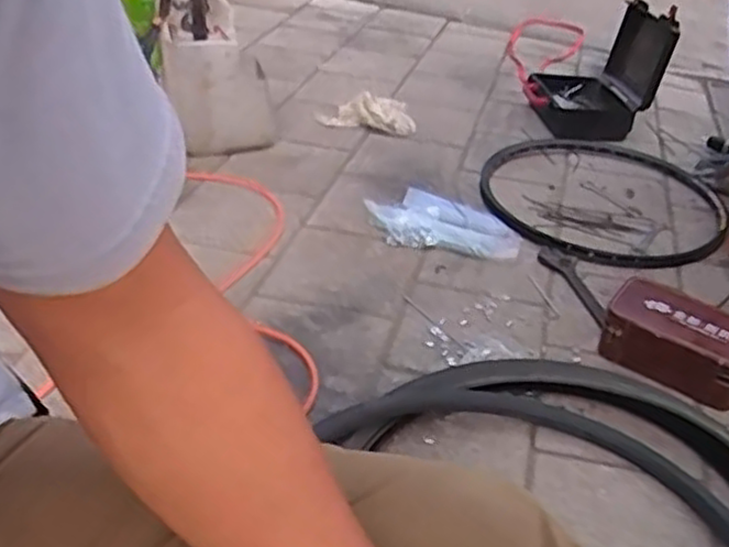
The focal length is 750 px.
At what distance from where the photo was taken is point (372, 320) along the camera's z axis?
122.3 centimetres

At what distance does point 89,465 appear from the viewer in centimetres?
44.6

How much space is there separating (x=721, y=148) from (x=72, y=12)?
1841 mm

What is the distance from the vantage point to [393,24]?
2.56m

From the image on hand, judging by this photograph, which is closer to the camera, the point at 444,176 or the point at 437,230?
the point at 437,230

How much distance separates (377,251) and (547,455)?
55.9cm

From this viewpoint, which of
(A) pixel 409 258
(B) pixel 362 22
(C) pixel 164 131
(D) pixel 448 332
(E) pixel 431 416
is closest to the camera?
(C) pixel 164 131

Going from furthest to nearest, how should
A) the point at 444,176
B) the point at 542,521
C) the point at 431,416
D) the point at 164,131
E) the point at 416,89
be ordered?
the point at 416,89, the point at 444,176, the point at 431,416, the point at 542,521, the point at 164,131

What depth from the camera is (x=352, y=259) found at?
139.8 cm

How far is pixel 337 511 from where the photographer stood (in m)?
0.39

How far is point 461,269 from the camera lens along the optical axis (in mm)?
1381

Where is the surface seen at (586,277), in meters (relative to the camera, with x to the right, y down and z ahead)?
(0.416, 0.007, 1.358)

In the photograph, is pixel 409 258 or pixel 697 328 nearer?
pixel 697 328

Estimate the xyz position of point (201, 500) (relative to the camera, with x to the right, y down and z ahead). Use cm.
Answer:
(-7.9, 11.3, 38.1)

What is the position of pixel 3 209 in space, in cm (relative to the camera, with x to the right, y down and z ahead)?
(-13.0, -2.2, 30.5)

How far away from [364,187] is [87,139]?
1.31 m

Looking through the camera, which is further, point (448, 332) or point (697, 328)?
point (448, 332)

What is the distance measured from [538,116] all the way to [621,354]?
103.0 cm

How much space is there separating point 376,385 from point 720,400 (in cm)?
52.1

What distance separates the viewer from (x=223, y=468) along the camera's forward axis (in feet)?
1.23

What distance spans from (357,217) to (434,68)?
0.85 meters

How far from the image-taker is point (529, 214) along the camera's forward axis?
1.57 m

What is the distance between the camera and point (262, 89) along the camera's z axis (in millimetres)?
1743
